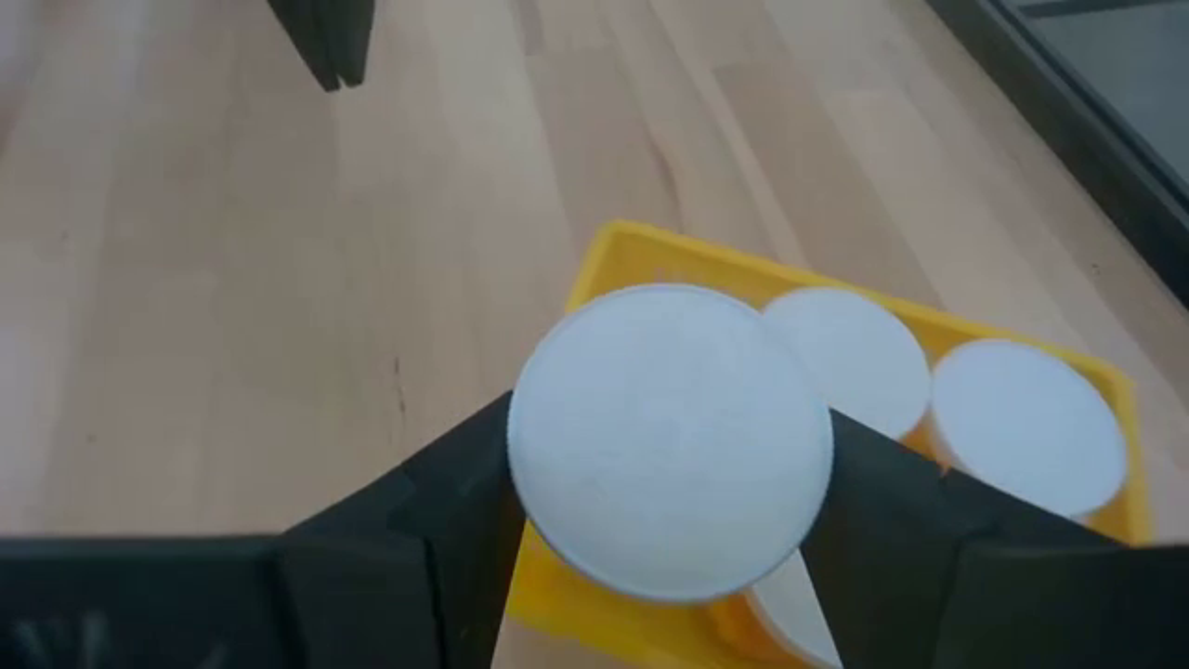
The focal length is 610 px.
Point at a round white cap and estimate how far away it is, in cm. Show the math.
Location: (857, 346)
Edges: (812, 289), (913, 429)
Size in pixels = √((913 - 812)² + (429 - 289)²) = 173 px
True size ≈ 4.3 cm
Depth = focal length · true size / size in pixels = 610 · 4.3 / 173 = 15.2 cm
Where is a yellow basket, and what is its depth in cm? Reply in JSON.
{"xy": [658, 634], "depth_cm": 13.0}
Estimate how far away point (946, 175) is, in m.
0.280
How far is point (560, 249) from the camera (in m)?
0.248
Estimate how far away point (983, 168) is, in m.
0.284
